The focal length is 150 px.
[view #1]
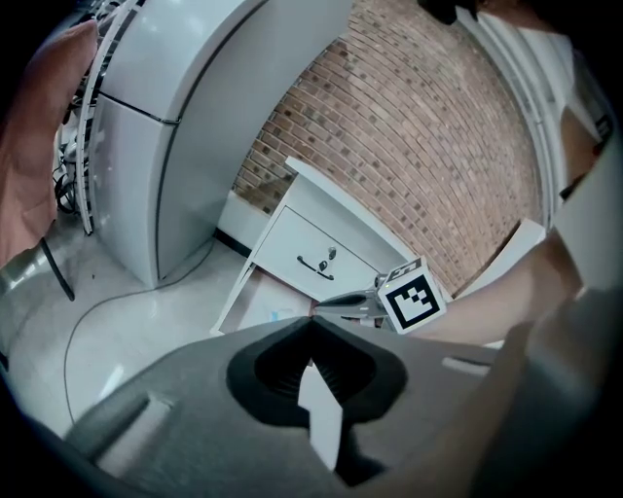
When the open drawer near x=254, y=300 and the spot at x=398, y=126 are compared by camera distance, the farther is the spot at x=398, y=126.
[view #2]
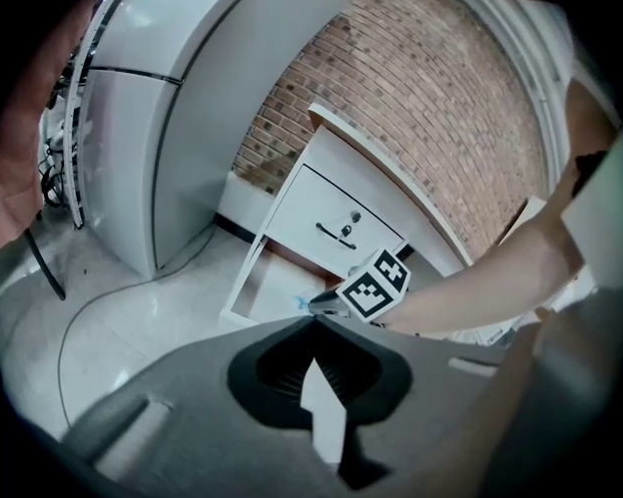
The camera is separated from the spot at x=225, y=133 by 458mm.
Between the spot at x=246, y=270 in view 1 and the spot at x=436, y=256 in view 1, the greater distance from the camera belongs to the spot at x=436, y=256 in view 1.
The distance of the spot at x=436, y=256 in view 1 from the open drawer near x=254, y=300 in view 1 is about 1316mm.
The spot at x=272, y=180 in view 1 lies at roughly 800mm from the camera.
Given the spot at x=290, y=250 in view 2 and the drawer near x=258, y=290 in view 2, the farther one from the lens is the spot at x=290, y=250 in view 2.
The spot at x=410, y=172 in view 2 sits 729mm from the camera.
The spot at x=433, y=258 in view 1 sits 992mm from the camera.
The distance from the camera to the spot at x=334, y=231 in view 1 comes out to 332mm.
